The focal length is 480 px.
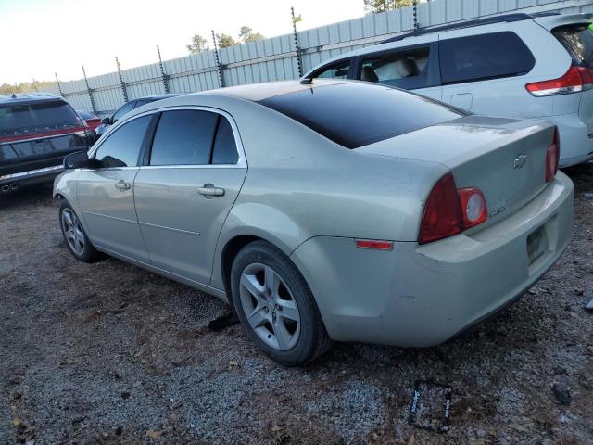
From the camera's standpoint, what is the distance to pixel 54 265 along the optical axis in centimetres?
493

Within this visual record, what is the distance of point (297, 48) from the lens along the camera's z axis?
1214 cm

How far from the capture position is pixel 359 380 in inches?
100.0

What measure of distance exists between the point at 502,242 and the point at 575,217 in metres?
2.87

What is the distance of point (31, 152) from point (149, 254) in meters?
5.45

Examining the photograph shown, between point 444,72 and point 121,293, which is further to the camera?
point 444,72

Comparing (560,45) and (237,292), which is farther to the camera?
(560,45)

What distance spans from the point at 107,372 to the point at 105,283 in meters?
1.58

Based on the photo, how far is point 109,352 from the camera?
312 centimetres

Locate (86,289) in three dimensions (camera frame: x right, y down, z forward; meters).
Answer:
(-1.86, 0.60, 4.22)

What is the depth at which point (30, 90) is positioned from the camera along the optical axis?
45.7 metres

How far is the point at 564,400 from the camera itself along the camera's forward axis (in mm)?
2193

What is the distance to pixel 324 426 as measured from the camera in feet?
7.32

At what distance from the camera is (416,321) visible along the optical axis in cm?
204

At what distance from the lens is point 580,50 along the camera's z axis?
4.73m

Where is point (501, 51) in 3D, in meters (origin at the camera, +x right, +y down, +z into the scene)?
(2.14, -1.79, 4.97)

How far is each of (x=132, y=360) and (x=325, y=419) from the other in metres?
1.38

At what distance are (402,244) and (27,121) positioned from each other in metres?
7.86

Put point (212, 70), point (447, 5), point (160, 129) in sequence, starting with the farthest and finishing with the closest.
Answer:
point (212, 70)
point (447, 5)
point (160, 129)

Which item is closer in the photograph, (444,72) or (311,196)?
(311,196)

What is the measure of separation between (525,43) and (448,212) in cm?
370

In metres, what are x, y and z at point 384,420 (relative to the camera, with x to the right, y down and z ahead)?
(0.41, 0.92, 2.22)

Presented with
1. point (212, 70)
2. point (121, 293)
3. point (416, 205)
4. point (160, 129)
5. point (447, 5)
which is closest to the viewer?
point (416, 205)
